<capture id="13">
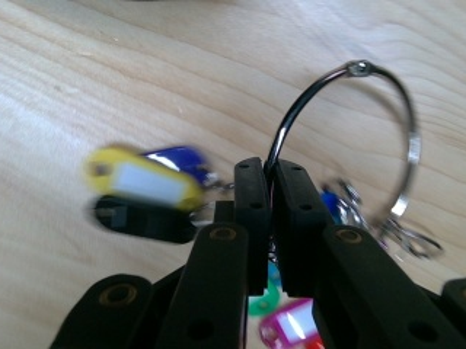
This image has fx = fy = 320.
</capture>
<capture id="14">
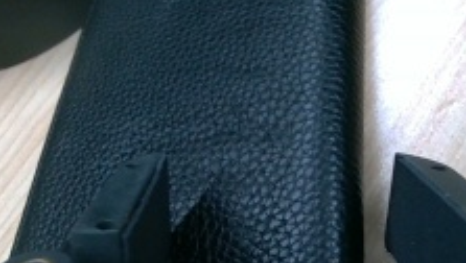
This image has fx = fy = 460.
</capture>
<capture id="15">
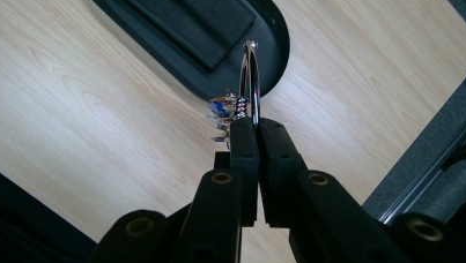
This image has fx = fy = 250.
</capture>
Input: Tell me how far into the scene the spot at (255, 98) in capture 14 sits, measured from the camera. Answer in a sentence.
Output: The spot at (255, 98) in capture 14 lies at roughly 107 mm from the camera.
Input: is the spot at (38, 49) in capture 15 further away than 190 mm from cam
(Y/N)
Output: Y.
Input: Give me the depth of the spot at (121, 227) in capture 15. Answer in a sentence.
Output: From where the picture was taken, the spot at (121, 227) in capture 15 is about 56 mm away.
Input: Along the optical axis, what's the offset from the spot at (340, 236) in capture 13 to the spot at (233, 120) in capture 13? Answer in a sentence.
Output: The camera's distance to the spot at (233, 120) in capture 13 is greater than its distance to the spot at (340, 236) in capture 13 by 65 mm.
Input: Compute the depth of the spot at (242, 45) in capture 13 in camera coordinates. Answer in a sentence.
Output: In camera coordinates, the spot at (242, 45) in capture 13 has a depth of 129 mm.
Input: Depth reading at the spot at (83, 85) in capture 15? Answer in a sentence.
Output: The estimated depth of the spot at (83, 85) in capture 15 from the camera is 316 mm.
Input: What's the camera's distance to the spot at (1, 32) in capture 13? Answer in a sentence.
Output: The distance from the camera to the spot at (1, 32) in capture 13 comes out to 121 mm.
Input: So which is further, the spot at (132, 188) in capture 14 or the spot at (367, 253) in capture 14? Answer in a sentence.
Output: Depth comparison of the spot at (132, 188) in capture 14 and the spot at (367, 253) in capture 14: the farther is the spot at (367, 253) in capture 14.
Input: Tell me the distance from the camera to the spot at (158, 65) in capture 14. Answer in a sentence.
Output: The spot at (158, 65) in capture 14 sits 132 mm from the camera.
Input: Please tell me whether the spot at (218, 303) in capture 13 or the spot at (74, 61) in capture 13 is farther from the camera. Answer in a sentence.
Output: Seen from the camera, of the spot at (218, 303) in capture 13 and the spot at (74, 61) in capture 13 the further one is the spot at (74, 61) in capture 13.
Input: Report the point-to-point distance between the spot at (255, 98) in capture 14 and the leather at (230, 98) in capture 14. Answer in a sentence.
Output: distance from the spot at (255, 98) in capture 14 to the leather at (230, 98) in capture 14 is roughly 7 mm
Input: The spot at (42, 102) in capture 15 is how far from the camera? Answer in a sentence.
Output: From where the picture was taken, the spot at (42, 102) in capture 15 is about 310 mm away.
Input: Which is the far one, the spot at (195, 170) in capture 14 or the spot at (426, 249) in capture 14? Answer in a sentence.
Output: Of the spot at (195, 170) in capture 14 and the spot at (426, 249) in capture 14, the one sitting further away is the spot at (195, 170) in capture 14.
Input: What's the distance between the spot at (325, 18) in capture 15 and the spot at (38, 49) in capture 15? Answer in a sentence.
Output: A straight line from the spot at (325, 18) in capture 15 to the spot at (38, 49) in capture 15 would be 379 mm long.
